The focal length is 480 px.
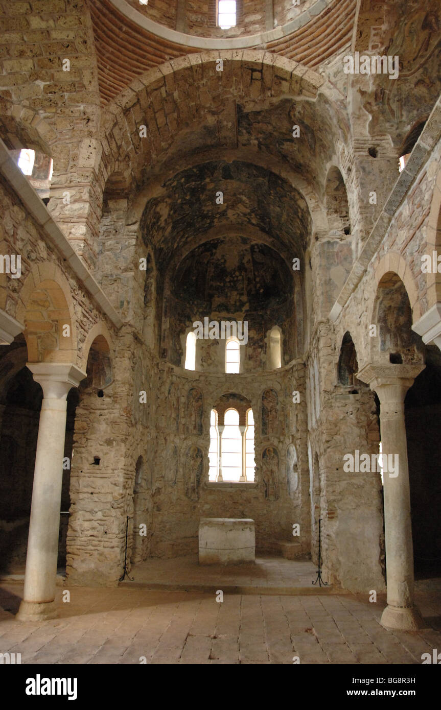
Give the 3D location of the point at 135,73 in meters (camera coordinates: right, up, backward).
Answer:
(-2.02, 6.66, -11.38)

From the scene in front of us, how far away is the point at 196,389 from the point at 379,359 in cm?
978

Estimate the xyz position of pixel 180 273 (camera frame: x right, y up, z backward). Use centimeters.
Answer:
(-149, 300, -1772)

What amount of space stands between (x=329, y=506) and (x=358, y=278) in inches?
196

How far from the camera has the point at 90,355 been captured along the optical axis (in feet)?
38.6

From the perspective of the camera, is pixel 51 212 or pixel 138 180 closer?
pixel 51 212

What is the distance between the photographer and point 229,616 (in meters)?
8.31

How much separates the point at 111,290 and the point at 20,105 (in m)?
4.63

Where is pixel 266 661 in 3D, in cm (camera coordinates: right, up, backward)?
(59, -396, -622)

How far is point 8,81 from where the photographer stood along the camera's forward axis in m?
10.7

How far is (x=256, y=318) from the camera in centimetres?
1873

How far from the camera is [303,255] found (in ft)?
49.8

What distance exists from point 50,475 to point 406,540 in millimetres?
6128

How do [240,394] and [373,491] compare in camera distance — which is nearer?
[373,491]

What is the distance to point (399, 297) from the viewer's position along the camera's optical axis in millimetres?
7773

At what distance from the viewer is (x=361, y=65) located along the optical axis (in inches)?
413

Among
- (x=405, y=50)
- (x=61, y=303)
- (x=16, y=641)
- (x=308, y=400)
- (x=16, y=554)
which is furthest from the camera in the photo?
(x=308, y=400)

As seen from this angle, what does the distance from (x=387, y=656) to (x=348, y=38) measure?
38.8 feet

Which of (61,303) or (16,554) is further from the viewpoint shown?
(16,554)

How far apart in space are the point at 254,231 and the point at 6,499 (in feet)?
38.8

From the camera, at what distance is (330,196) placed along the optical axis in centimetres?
1255

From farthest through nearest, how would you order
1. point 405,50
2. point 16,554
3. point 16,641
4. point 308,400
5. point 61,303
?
point 308,400
point 16,554
point 405,50
point 61,303
point 16,641

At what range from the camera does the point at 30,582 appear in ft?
26.2
